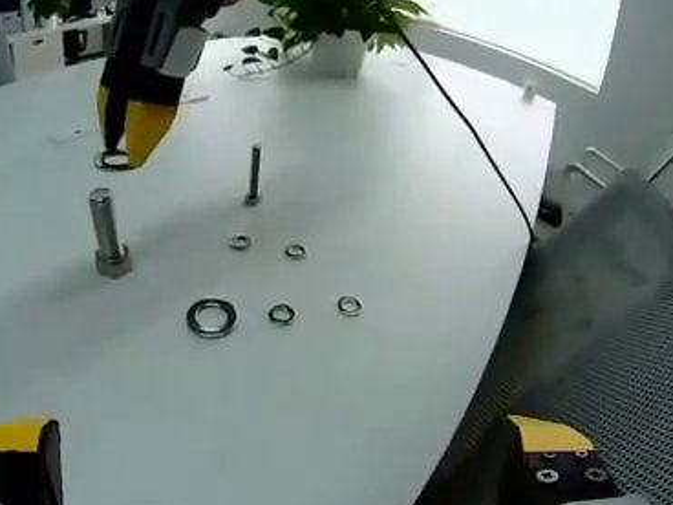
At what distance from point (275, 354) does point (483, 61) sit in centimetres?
240.0

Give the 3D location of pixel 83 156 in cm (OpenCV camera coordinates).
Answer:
(-31.3, -12.5, 40.0)

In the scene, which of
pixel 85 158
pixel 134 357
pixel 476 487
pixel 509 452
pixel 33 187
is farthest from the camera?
pixel 85 158

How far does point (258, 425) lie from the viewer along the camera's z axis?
0.196 metres

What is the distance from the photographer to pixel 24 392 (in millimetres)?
165

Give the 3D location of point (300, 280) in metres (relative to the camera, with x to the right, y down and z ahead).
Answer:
(-0.027, 0.022, 0.296)

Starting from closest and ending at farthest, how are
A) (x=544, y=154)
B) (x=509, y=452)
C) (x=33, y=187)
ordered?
(x=509, y=452) < (x=33, y=187) < (x=544, y=154)

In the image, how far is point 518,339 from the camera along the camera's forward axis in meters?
0.304

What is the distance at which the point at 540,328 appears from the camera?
0.295m

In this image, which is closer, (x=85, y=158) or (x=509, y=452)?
(x=509, y=452)

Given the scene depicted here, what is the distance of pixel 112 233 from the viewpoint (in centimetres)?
24.5

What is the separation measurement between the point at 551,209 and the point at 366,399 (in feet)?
4.886

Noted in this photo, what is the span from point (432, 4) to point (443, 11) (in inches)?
3.50

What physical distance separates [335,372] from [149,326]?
0.414ft

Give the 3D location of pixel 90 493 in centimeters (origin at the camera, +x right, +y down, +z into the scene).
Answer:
(-11.7, 12.3, 13.7)

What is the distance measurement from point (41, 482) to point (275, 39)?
94.3 centimetres

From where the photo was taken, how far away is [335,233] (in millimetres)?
356

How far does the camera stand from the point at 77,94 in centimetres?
61.1

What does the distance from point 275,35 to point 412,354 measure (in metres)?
0.824

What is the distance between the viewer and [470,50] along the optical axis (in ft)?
6.782

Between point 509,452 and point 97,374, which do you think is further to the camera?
point 97,374

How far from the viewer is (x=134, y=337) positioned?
8.71 inches

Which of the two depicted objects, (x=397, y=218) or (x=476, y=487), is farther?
(x=397, y=218)
